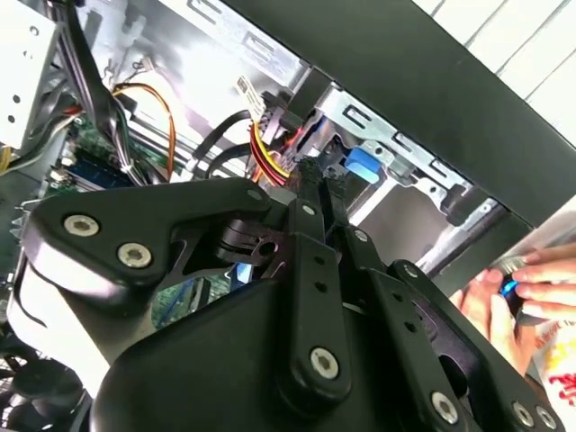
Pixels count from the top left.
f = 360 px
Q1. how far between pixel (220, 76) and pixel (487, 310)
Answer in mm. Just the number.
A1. 363

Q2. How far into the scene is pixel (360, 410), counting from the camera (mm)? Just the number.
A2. 66

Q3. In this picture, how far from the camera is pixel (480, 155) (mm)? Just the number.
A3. 149

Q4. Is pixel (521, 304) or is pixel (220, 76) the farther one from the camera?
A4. pixel (521, 304)

